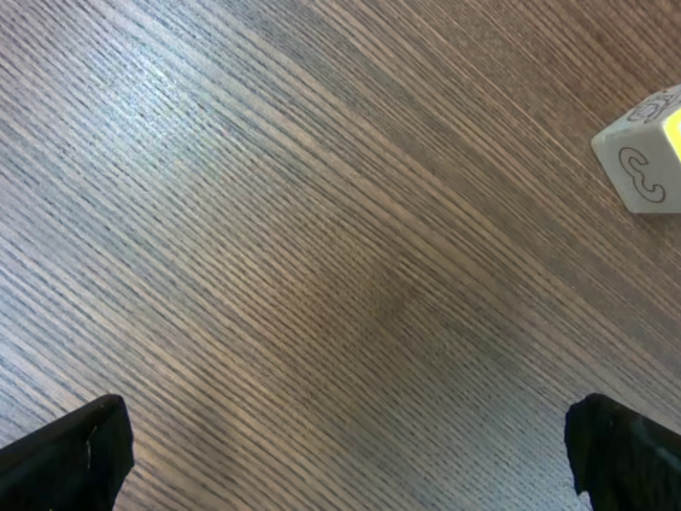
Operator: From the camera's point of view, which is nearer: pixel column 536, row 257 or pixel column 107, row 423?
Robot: Looking at pixel column 536, row 257 and pixel column 107, row 423, the camera sits closer to pixel column 107, row 423.
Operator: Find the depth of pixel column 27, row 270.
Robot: The estimated depth of pixel column 27, row 270 from the camera is 13.6 centimetres.
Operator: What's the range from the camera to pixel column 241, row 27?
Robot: The depth at pixel column 241, row 27 is 13.7 centimetres.
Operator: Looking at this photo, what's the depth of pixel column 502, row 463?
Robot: As far as I can tell, pixel column 502, row 463 is 15.6 centimetres from the camera.
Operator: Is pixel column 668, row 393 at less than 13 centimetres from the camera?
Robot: No.
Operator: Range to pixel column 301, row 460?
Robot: From where the picture was taken, pixel column 301, row 460 is about 14.9 centimetres away.
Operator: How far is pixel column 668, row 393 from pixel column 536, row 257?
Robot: Straight-line distance, pixel column 668, row 393 to pixel column 536, row 257: 7.3 centimetres.
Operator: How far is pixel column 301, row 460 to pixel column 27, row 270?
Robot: Measured in 3D, the distance from pixel column 301, row 460 to pixel column 27, row 270 is 10.0 centimetres.
